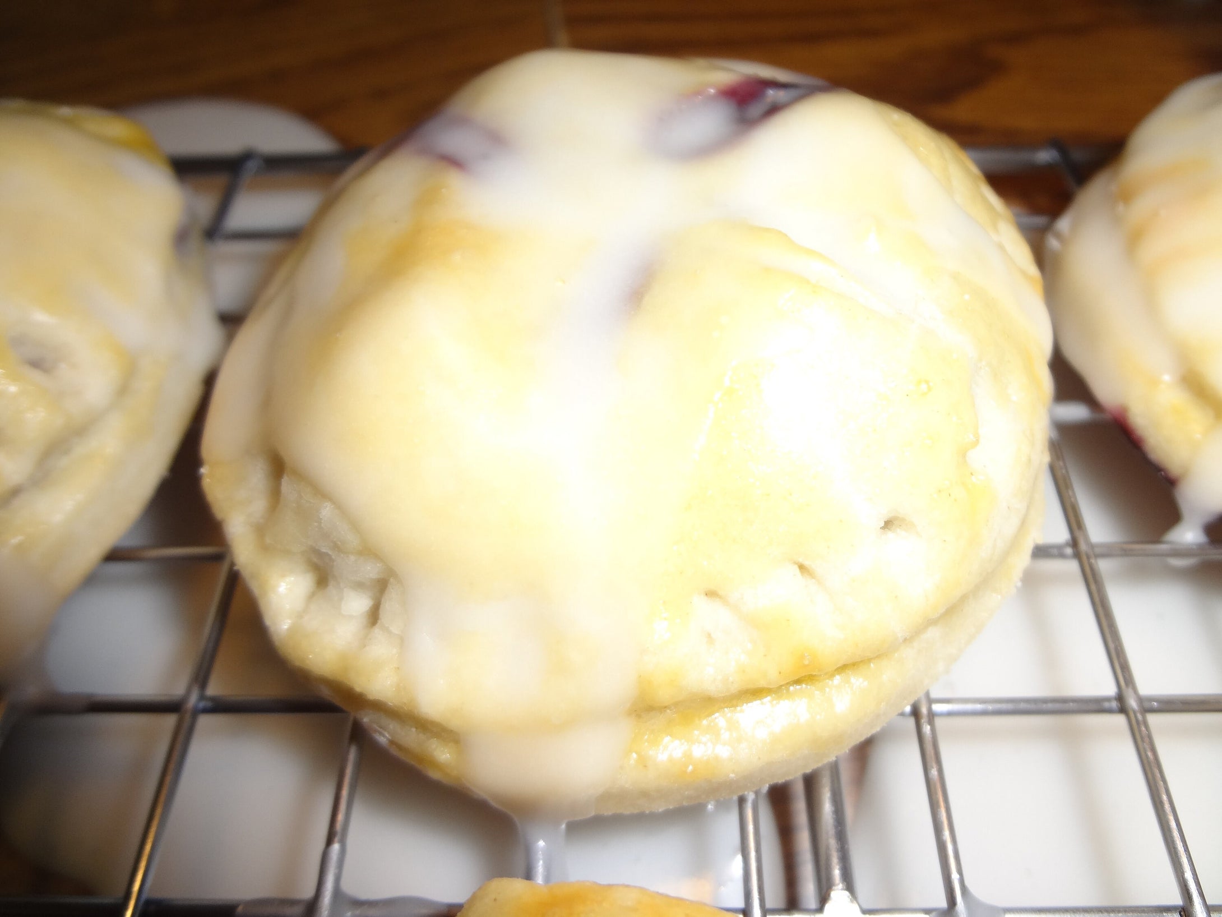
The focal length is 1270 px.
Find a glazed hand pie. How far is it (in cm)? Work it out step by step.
Pixel: (638, 429)
Edges: (235, 552), (1041, 307)
Apparent size = √((1041 - 235)² + (552 - 307)²) = 842 px
Real size ≈ 8.3 cm
Depth = focal length · real size / apparent size = 1270 · 8.3 / 842 = 12.5 cm
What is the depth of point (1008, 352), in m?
0.14
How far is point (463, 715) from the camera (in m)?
0.12
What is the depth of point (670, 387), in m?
0.12
